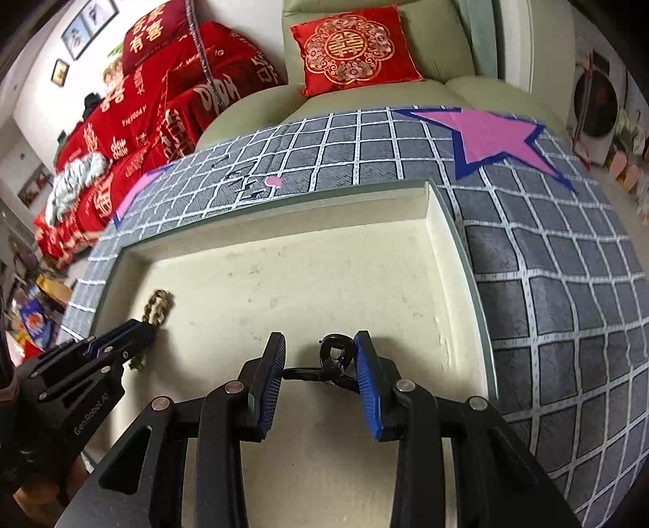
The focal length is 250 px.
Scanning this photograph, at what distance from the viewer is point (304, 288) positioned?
6.28 inches

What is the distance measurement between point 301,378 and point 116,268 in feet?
0.730

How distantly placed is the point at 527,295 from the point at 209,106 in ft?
3.202

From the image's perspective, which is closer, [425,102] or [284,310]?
[284,310]

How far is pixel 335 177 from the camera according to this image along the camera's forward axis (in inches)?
8.44

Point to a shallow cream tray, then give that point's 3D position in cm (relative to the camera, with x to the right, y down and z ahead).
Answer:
[284,260], at (-2.4, -1.2, 17.6)

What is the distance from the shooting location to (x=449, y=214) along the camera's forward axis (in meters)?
0.124

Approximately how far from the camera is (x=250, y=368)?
0.295 feet

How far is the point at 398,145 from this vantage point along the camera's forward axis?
222mm

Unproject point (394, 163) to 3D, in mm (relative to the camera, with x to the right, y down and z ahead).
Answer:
(71, -106, 207)

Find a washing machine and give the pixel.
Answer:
(596, 110)

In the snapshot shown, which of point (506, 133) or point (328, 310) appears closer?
point (328, 310)

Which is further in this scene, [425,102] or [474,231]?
[425,102]

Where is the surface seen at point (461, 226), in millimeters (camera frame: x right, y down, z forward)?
(102, -36, 154)

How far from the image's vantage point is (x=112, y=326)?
181 millimetres

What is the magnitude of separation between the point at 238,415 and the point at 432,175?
21.7 centimetres

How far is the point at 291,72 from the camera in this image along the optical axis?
80.0 centimetres

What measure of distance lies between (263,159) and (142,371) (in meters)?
0.257

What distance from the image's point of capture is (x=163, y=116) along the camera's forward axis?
0.611 metres
